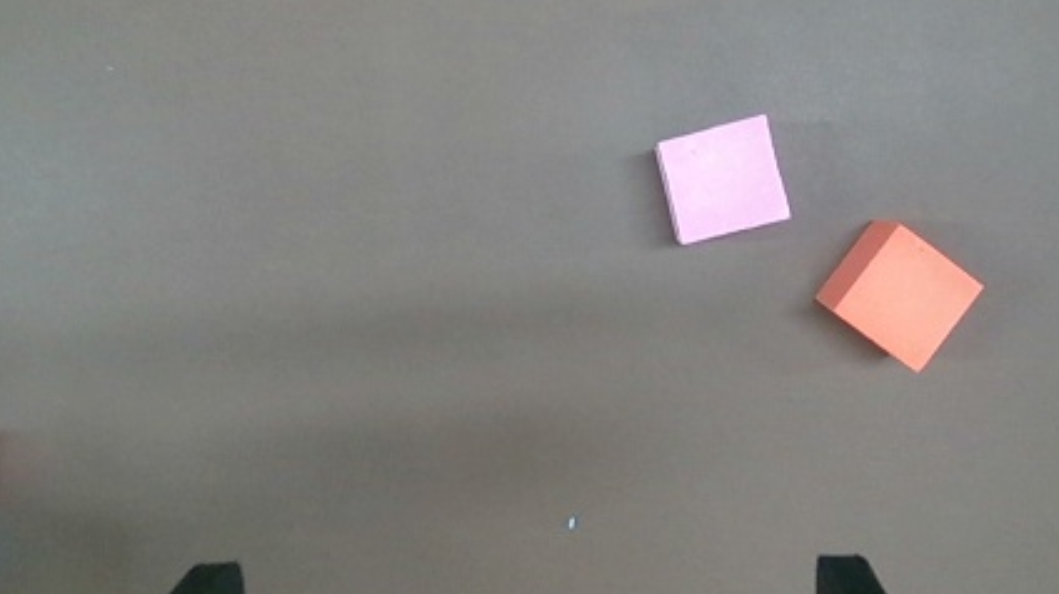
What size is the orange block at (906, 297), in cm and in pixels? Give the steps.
Real span ≈ 7.2 cm
Opposite edges: (847, 253), (949, 329)
Span in the image = √((949 - 847)² + (329 - 253)²) = 127 px
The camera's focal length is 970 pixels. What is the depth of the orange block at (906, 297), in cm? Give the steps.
Depth = focal length × real span / span in the image = 970 × 7.2 / 127 = 55.0 cm
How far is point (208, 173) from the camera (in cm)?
61.5
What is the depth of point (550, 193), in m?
0.606
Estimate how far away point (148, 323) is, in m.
0.620
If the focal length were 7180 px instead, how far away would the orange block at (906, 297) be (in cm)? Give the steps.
Depth = focal length × real span / span in the image = 7180 × 7.2 / 127 = 407.1 cm
